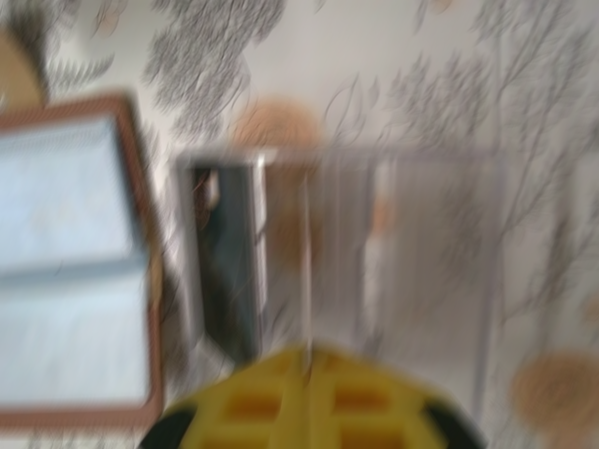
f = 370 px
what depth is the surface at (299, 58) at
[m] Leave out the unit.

0.151

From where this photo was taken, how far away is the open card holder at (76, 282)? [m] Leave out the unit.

0.175

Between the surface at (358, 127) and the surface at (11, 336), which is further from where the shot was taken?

surface at (11, 336)

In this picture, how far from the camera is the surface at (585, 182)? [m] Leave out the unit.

0.146

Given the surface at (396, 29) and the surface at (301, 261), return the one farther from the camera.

surface at (301, 261)

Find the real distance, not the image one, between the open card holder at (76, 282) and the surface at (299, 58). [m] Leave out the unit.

0.147

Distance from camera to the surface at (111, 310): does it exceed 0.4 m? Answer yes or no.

No.

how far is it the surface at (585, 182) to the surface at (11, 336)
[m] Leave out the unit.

0.276

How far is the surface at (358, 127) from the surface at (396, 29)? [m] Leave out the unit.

0.040

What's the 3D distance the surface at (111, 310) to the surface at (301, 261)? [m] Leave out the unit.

0.095

